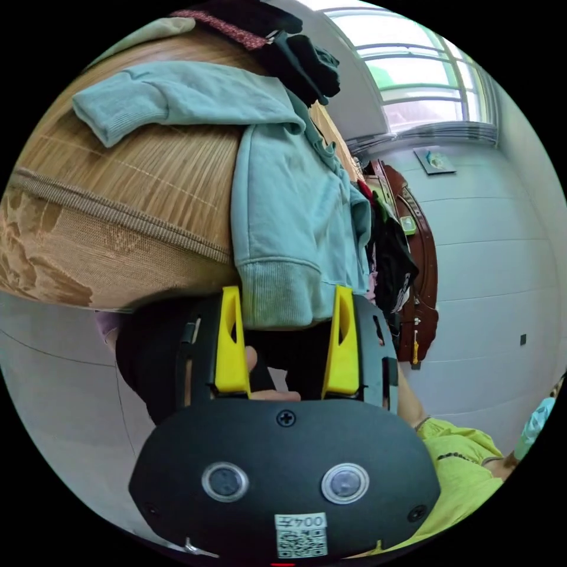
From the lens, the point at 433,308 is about 1.438 m away.
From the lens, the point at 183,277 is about 0.157 m away.
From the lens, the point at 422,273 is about 1.563 m away.
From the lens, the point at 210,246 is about 0.170 m away.
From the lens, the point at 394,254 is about 0.895 m away.
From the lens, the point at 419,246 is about 1.642 m away.
